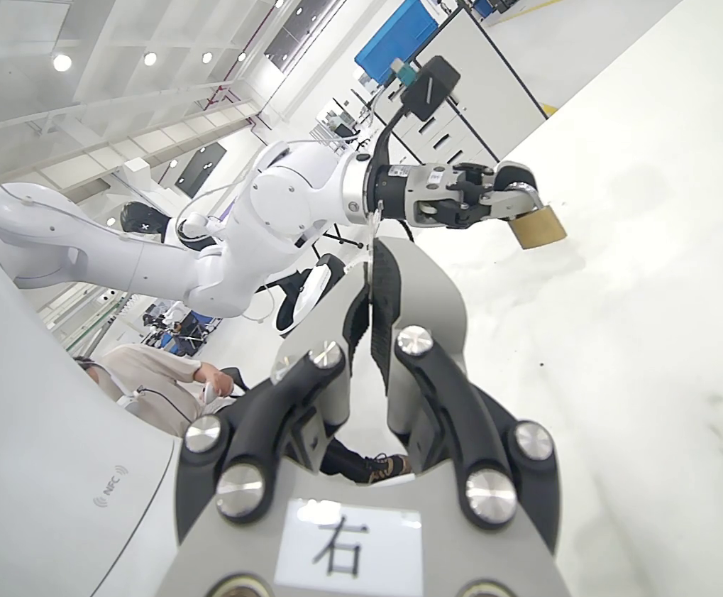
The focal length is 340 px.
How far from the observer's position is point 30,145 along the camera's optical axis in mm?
3313

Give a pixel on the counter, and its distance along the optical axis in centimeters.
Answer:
(676, 186), 26.9 centimeters

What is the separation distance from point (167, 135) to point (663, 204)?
6244 mm

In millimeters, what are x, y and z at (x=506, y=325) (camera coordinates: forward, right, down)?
(337, 143, 25)

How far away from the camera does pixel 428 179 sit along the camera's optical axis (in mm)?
315

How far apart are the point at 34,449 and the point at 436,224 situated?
42.0cm

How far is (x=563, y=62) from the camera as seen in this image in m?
2.34

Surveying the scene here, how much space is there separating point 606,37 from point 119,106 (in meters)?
5.33

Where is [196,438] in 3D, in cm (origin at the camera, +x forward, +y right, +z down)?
(7.0, -3.3, 2.9)

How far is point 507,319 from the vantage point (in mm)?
340

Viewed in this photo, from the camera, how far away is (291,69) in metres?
5.12

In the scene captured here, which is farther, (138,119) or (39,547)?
(138,119)

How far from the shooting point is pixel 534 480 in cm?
6.6

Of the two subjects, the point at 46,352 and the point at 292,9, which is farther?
the point at 292,9

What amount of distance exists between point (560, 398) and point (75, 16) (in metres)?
4.65

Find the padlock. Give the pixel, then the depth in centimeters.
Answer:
(538, 227), 31.8 centimeters

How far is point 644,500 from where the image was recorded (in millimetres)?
181

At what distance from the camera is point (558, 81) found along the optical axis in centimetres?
221.8

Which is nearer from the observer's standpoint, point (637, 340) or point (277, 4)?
point (637, 340)
